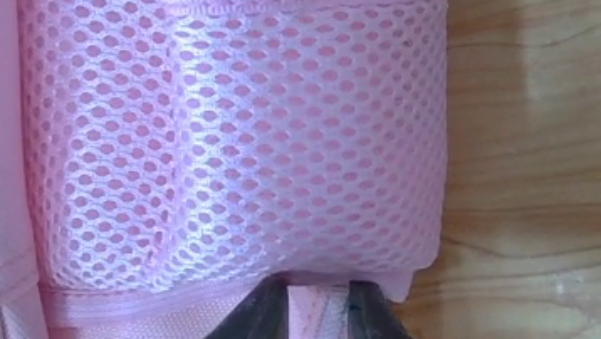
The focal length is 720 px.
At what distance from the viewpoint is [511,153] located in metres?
0.15

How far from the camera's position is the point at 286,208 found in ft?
0.44

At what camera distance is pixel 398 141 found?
13.6 centimetres

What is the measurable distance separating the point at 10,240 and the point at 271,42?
6.1 centimetres

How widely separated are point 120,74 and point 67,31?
0.039 feet

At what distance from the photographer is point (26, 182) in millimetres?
142

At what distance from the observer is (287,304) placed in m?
0.14

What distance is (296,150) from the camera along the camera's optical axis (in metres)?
0.13

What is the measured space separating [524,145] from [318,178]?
0.152 feet

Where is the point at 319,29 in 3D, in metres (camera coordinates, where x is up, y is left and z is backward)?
(0.024, -0.004, -0.125)

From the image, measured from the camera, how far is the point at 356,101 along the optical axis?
130 millimetres

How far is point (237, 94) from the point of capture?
128 mm

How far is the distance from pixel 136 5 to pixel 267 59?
0.090 ft

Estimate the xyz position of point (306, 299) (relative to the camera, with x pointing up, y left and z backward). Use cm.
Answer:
(-2.7, -0.1, -14.7)

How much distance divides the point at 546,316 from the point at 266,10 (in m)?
0.09

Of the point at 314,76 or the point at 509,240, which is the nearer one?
the point at 314,76

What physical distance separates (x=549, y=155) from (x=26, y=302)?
0.11 m

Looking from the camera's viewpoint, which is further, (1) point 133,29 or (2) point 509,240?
(2) point 509,240

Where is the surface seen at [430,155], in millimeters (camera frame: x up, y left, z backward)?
(3, -26, -142)

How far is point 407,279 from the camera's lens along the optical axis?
149 mm
